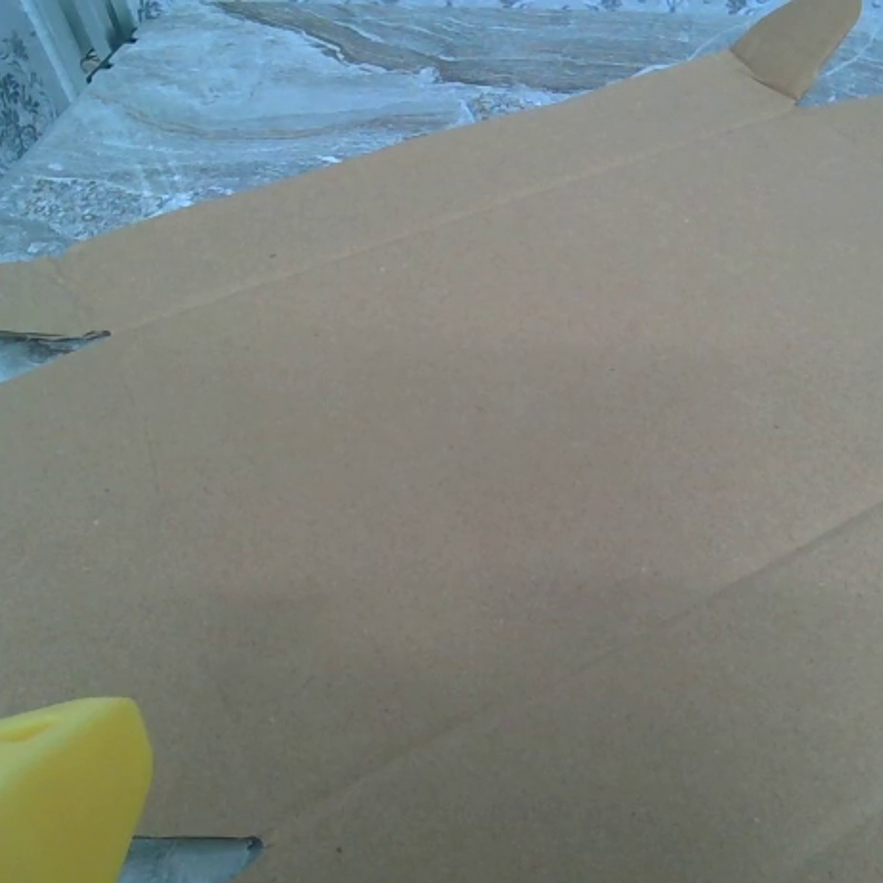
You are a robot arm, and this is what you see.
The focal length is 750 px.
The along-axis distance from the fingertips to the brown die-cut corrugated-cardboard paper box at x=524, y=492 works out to 0.098 meters.
